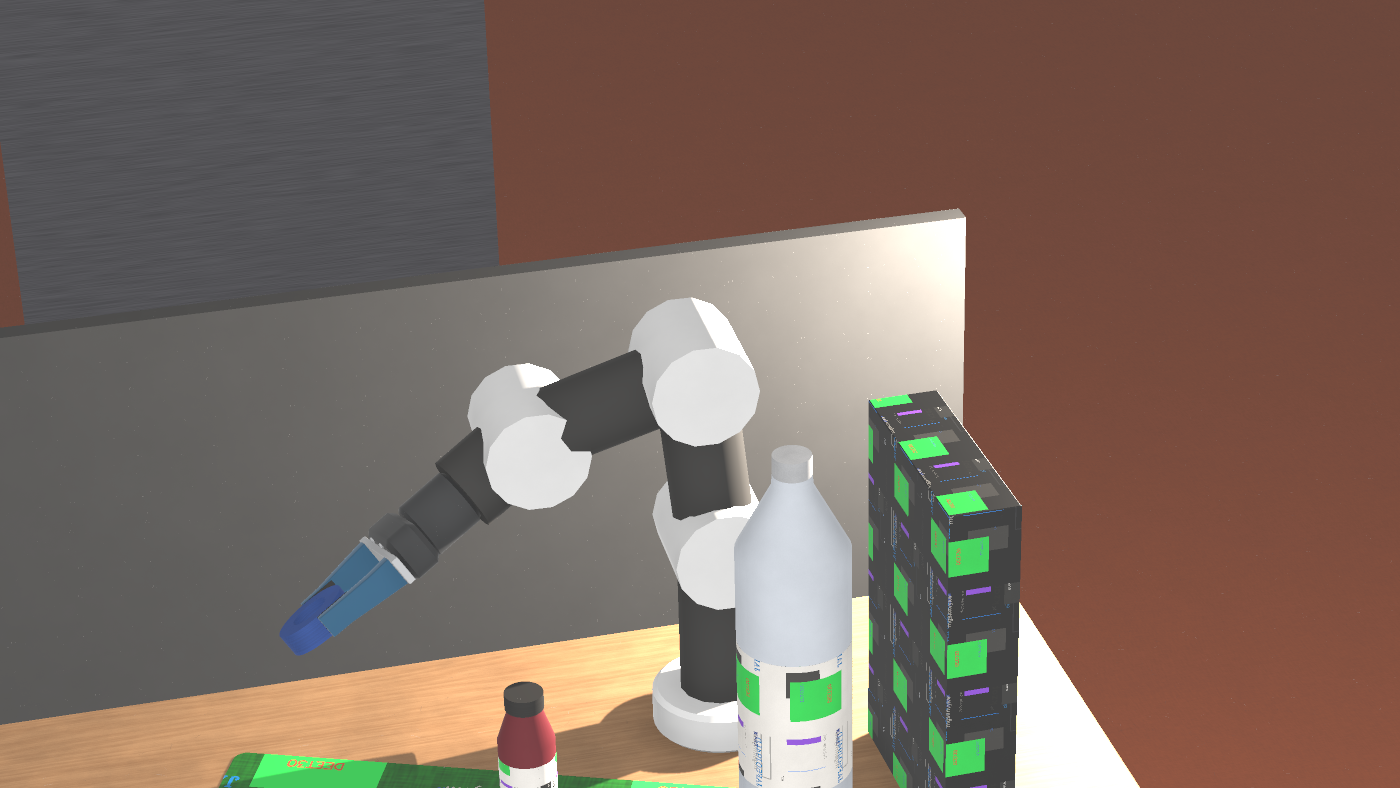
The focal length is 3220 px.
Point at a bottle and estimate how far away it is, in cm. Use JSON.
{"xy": [526, 740], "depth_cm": 241.1}
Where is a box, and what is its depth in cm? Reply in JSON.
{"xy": [940, 600], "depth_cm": 234.4}
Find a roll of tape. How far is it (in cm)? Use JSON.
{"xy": [308, 624], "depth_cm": 246.5}
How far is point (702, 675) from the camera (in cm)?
256.8
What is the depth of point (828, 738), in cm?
243.4
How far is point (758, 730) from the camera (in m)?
2.434
